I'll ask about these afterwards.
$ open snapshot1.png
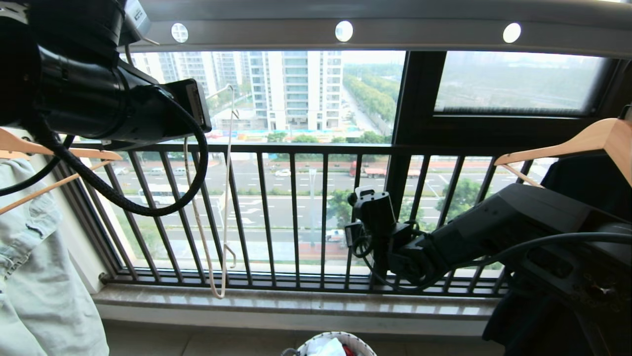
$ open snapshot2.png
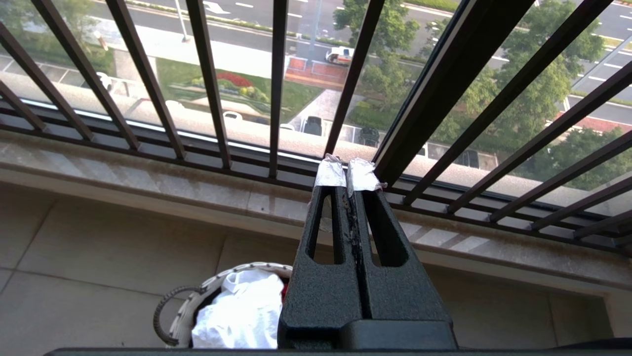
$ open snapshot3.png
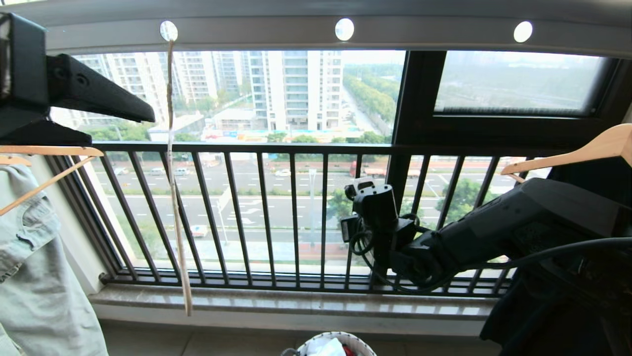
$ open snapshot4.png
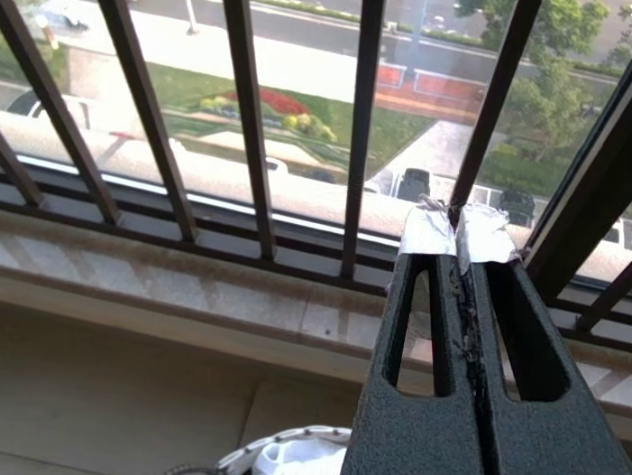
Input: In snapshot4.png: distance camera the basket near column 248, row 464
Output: around 26.9 in
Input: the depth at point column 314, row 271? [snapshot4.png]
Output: around 30.2 in
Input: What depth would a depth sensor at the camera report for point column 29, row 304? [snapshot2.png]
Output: around 31.2 in
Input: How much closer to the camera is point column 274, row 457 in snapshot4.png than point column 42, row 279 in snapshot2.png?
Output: 5.2 in
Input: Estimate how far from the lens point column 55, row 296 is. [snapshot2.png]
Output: around 31.7 in
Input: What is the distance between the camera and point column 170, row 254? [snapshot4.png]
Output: around 32.9 in
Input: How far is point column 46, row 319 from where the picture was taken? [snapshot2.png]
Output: around 30.9 in
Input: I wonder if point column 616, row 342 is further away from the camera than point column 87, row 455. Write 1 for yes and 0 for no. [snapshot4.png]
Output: 0
